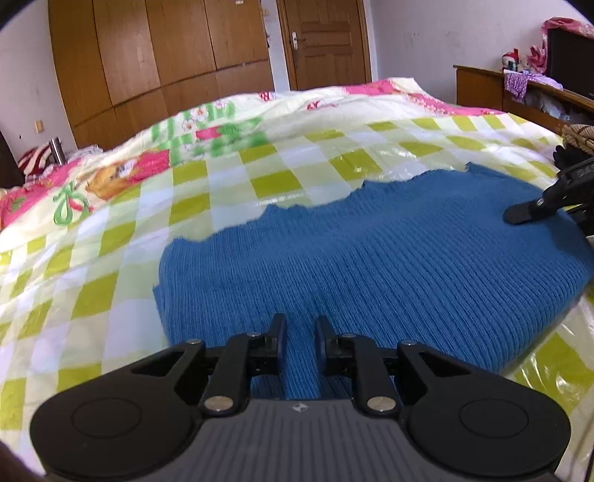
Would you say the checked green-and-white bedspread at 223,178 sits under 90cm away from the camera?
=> yes
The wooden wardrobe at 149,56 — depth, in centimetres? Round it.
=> Estimated at 139cm.
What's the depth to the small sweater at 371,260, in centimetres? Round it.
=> Roughly 18cm from the viewpoint.
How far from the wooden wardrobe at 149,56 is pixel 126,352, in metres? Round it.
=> They're about 2.19m apart.
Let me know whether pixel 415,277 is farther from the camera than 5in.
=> yes
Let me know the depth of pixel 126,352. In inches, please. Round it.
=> About 7in from the camera.
